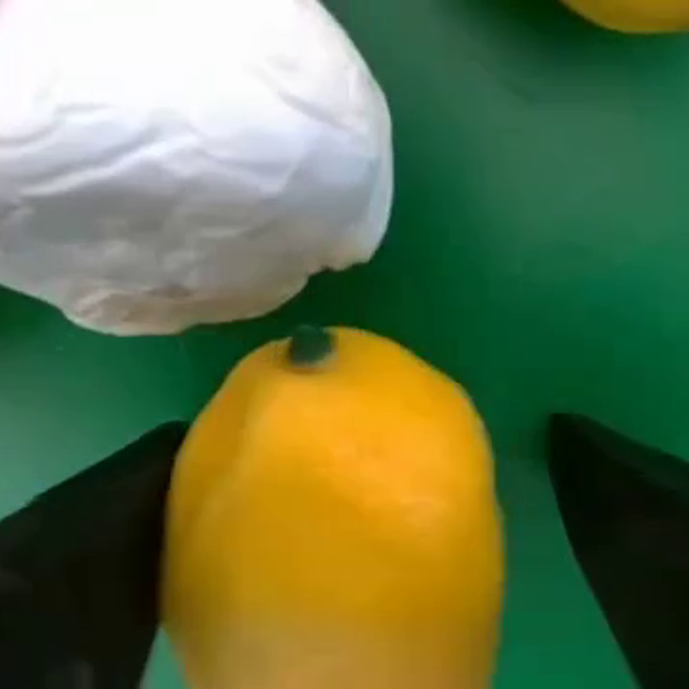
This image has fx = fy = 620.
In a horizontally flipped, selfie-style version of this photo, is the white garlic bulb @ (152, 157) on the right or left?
Right
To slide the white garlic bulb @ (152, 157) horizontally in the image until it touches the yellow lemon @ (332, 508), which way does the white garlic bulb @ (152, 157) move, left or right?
Right
